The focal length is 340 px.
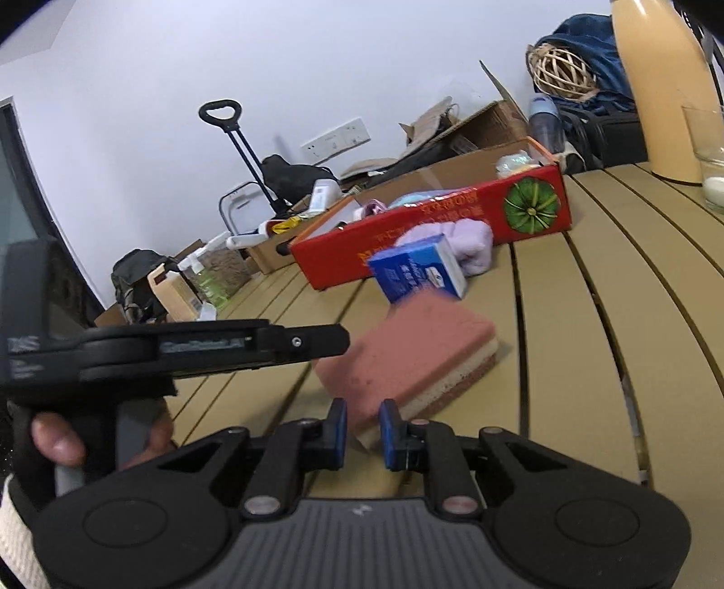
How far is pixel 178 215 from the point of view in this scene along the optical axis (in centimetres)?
144.4

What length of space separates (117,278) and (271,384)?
1.67 meters

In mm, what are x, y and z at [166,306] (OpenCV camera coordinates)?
(-444, -49, 666)

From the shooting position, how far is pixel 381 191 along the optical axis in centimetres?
54.8

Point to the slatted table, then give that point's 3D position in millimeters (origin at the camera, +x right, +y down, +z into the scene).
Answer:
[588, 363], at (126, 20, 158)

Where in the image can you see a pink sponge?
(407,358)

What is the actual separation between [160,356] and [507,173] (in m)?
0.44

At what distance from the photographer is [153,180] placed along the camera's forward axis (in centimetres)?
135.1

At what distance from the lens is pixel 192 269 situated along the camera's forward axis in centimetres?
62.0

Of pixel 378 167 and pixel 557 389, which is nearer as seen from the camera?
pixel 557 389

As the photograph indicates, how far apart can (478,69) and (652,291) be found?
0.96 meters

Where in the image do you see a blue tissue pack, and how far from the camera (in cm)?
(419, 272), 27.1 cm

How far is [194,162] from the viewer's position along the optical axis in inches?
48.87

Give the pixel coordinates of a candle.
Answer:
(713, 158)

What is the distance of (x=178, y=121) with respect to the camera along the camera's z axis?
1124mm

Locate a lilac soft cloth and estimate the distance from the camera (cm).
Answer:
(466,244), 27.6 cm

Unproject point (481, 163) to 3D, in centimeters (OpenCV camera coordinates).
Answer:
(18.4, -25.7, 45.9)

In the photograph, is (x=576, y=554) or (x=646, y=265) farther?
(x=646, y=265)

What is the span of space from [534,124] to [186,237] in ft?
5.24

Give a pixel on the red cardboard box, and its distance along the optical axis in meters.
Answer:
(435,217), 0.320 meters

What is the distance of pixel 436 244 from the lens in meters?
0.25

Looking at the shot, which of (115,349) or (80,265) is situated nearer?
(115,349)

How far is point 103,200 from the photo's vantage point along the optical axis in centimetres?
148.0
